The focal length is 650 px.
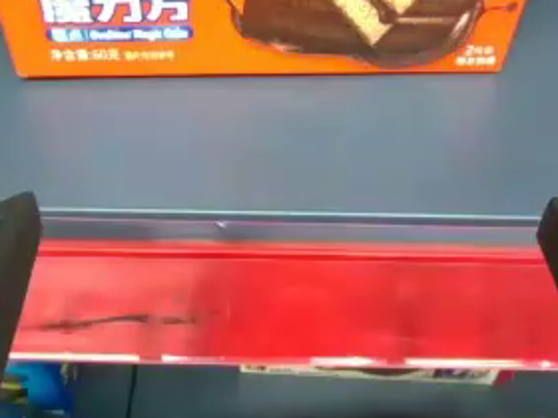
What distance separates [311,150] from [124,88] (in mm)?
71

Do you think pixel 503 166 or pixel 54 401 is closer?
pixel 503 166

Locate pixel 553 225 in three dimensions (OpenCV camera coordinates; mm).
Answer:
(50, 3, 122)

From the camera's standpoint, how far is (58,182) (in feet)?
0.653

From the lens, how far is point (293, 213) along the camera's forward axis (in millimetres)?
193

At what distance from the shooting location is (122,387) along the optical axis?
57.8 cm

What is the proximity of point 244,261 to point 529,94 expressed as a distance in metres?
0.121

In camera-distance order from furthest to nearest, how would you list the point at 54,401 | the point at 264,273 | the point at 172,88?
the point at 54,401
the point at 172,88
the point at 264,273

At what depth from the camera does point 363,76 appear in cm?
23.8

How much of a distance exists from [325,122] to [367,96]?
0.020 metres

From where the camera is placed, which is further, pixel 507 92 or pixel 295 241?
pixel 507 92

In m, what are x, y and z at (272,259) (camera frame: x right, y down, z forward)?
(-0.002, 0.015, 0.189)

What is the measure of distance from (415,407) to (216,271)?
1.432 ft

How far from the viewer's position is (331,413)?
1.870 ft

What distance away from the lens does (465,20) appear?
0.225m

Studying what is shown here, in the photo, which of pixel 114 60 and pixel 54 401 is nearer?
pixel 114 60

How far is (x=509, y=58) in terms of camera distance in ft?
0.811

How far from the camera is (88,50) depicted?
0.735 feet

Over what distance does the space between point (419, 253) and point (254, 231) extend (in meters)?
0.048

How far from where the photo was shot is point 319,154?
8.30 inches

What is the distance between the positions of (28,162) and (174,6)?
0.069 m

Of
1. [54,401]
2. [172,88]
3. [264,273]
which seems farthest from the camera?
[54,401]

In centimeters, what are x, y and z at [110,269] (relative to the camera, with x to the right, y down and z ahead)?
(-5.0, 1.8, 19.0)
